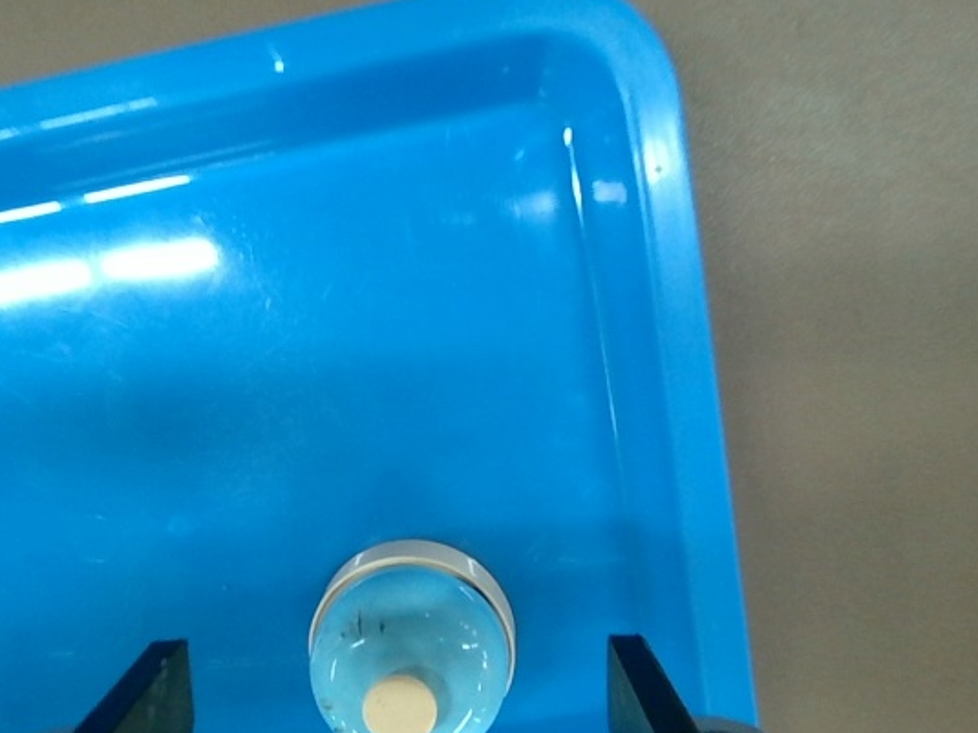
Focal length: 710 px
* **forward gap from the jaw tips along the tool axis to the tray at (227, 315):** 0.06 metres
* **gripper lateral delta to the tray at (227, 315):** Left by 0.06 metres
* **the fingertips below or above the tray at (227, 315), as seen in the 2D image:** Below
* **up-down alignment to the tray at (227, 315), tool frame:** Up by 0.08 metres
